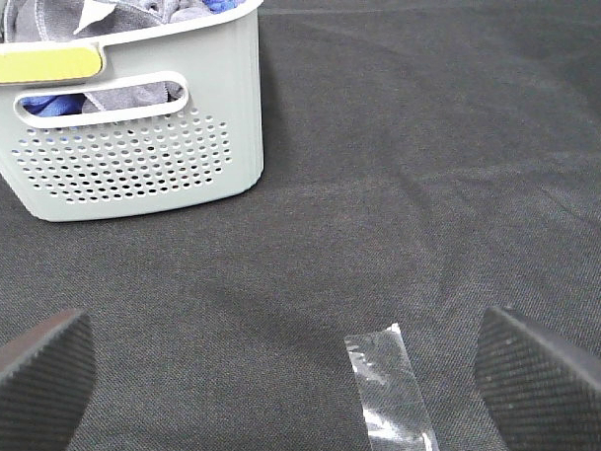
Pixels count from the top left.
As far as I can tell, the basket seen at (129, 167) is 41 centimeters from the camera.
Relative to the end effector, the basket seen at (129, 167) falls on the left.
